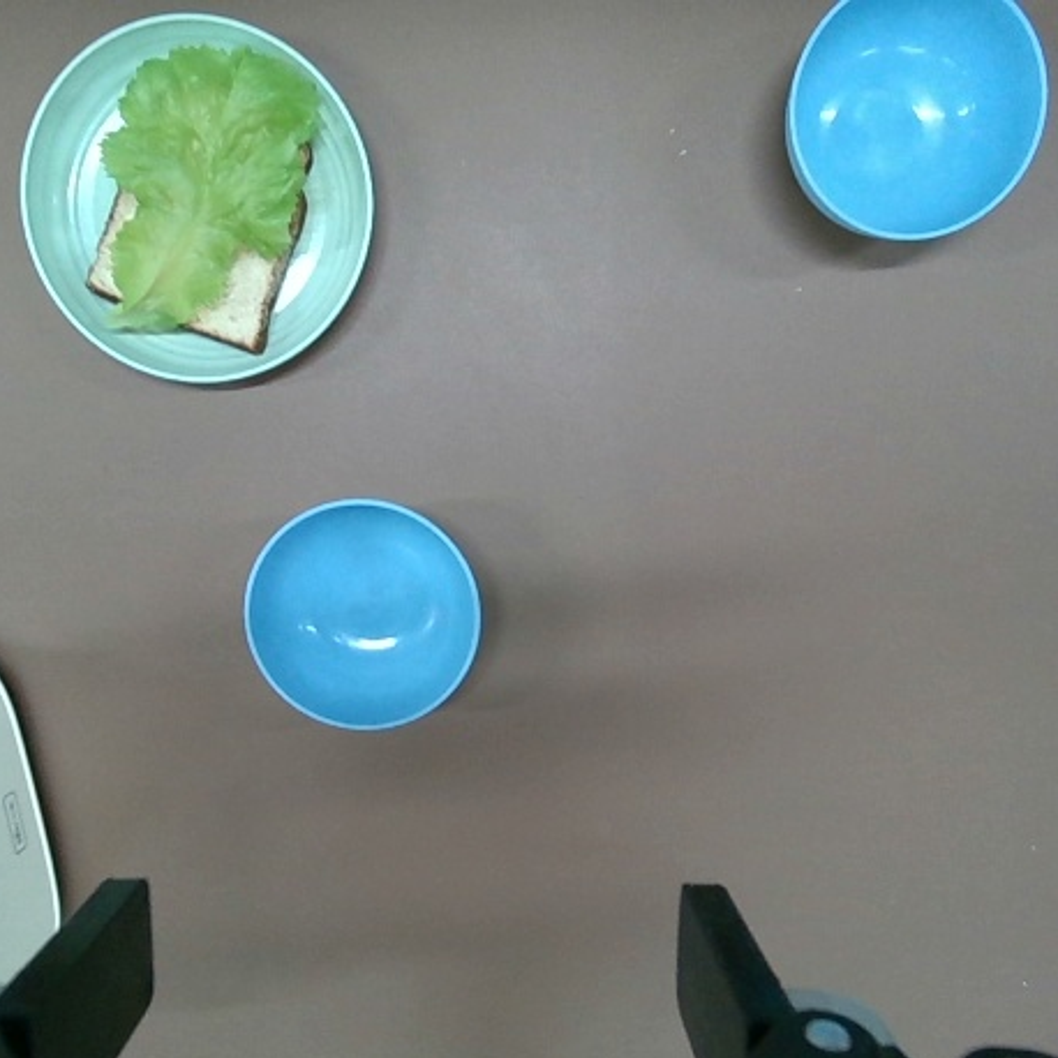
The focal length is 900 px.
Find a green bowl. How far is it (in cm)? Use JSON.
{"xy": [65, 183], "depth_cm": 51.1}
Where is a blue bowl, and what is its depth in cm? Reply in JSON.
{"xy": [363, 599], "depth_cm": 55.0}
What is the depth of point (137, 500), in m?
0.55
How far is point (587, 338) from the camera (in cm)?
53.6
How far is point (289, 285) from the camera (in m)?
0.53
